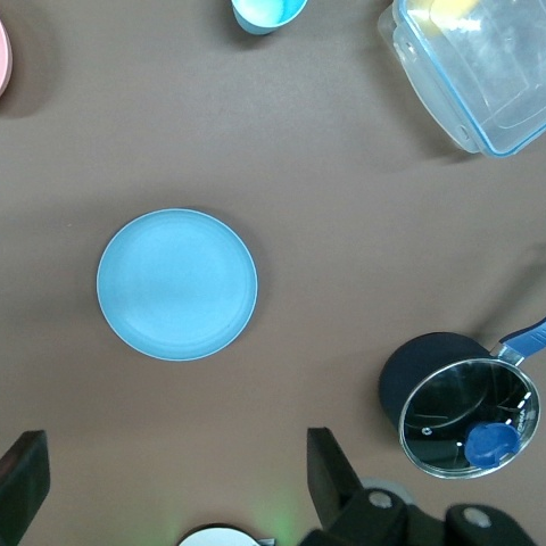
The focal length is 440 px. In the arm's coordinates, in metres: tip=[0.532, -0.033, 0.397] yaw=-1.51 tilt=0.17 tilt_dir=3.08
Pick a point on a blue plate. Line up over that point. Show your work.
Blue plate: at (176, 284)
Spot straight below the gripper: (203, 230)
Offset right in the picture ~ -0.035 m
Offset up in the picture ~ -0.070 m
Picture right, in the arm's axes = (cos(yaw), sin(yaw)) = (cos(-1.51), sin(-1.51)) = (0.061, -0.998)
Picture up, in the arm's axes = (-sin(yaw), cos(yaw)) = (0.998, 0.061)
Move = offset right * picture right + offset up * picture up = -0.035 * (0.061, -0.998) + (-0.070) * (0.998, 0.061) = (-0.072, 0.031) m
Goal = tip + move = (0.532, -0.033) + (-0.072, 0.031) = (0.460, -0.002) m
Length of the move = sqrt((-0.072)**2 + 0.031**2) = 0.078 m
Lined up before the move (within 0.02 m)? 0.078 >= 0.02, so no
